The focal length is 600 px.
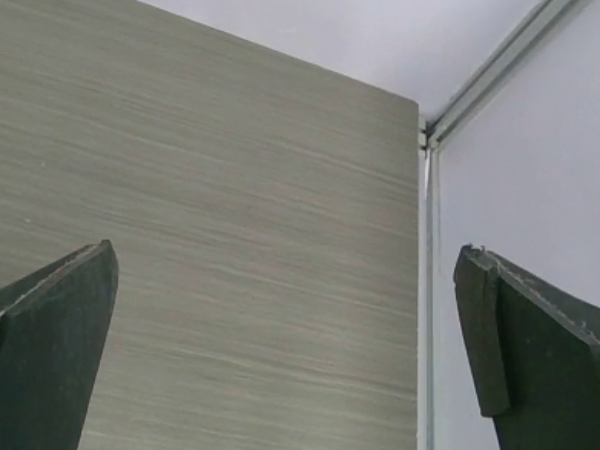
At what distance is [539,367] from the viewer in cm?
10.4

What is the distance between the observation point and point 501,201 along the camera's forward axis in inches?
26.12

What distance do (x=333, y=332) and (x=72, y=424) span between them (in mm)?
513

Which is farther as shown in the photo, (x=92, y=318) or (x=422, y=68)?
(x=422, y=68)

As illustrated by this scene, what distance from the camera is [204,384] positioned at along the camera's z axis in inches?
21.82

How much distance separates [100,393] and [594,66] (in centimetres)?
55.1

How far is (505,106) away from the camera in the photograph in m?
0.712

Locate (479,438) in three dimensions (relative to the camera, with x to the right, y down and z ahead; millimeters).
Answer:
(169, 200, 577)

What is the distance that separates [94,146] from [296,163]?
0.747 ft

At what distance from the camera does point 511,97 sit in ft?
2.305

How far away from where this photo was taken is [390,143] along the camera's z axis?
77.8cm

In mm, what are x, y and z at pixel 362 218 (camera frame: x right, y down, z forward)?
(73, -8, 706)

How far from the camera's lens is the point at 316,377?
1.959 ft

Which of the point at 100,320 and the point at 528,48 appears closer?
the point at 100,320

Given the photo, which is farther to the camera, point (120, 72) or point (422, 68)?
point (422, 68)

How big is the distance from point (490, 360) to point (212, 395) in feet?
1.500

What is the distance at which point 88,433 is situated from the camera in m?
0.501

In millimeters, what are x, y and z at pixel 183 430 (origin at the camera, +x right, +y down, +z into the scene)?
(-101, 177, 530)

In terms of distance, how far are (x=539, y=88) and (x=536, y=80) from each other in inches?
0.49

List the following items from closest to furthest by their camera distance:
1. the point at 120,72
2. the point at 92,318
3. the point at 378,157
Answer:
the point at 92,318
the point at 120,72
the point at 378,157

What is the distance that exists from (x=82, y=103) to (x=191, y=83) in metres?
0.129

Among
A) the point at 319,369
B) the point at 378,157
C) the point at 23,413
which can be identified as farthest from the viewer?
the point at 378,157

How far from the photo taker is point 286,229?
0.660 meters
